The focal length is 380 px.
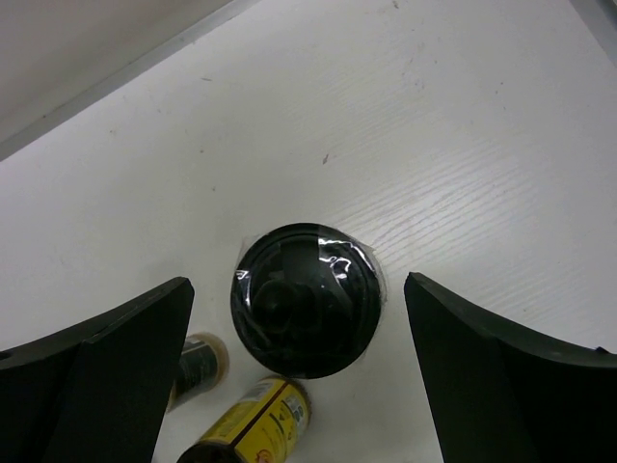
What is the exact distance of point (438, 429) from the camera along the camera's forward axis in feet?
0.368

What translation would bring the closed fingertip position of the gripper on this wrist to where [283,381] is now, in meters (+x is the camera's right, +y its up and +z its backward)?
(-0.012, -0.073, -0.090)

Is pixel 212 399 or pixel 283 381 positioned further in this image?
pixel 212 399

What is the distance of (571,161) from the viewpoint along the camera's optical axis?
23.6 cm

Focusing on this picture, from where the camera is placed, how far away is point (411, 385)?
0.792 ft

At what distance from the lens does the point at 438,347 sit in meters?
0.110

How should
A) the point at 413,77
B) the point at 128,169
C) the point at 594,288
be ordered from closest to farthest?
the point at 594,288 < the point at 413,77 < the point at 128,169

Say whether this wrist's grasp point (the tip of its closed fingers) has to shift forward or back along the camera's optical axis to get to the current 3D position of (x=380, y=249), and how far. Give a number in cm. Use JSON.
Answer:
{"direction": "forward", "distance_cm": 10.5}

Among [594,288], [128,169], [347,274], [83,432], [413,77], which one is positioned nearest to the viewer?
[83,432]

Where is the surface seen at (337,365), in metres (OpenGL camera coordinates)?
(0.010, -0.049, -0.142)

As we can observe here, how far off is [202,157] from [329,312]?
0.196 m

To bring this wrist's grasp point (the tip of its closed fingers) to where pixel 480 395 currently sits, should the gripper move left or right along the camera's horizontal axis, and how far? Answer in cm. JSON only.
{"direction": "right", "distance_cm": 4.2}

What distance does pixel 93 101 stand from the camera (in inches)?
12.48

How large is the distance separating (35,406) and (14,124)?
0.369 meters

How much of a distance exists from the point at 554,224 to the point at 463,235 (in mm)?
55

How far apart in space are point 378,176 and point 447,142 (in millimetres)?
51

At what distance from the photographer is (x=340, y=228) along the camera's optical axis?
26.1 centimetres

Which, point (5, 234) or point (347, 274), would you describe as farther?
point (5, 234)

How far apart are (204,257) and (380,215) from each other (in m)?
0.131

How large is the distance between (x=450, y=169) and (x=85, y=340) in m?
0.230

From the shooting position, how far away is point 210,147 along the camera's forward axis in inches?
11.37

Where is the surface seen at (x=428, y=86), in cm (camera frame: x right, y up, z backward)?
(8.1, 10.2, -26.0)

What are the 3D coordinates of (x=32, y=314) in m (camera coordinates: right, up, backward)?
(-0.227, -0.065, -0.306)

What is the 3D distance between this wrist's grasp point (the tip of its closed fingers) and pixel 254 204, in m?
0.138

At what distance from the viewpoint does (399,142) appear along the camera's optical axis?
0.259 m

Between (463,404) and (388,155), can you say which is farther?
(388,155)

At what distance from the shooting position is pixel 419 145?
0.256m
